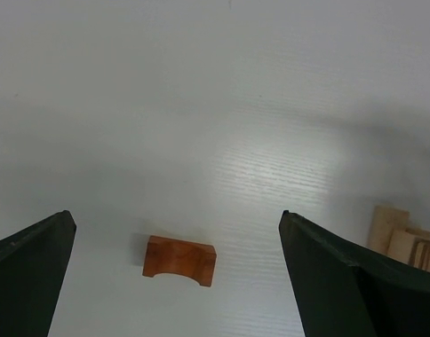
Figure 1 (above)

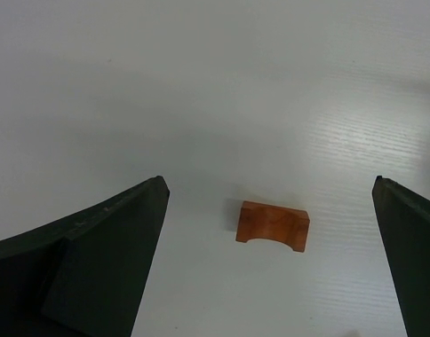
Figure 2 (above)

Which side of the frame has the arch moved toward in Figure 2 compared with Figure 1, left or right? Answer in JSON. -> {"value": "right"}
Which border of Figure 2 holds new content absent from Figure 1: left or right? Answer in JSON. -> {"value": "left"}
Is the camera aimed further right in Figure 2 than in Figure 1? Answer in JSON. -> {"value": "no"}
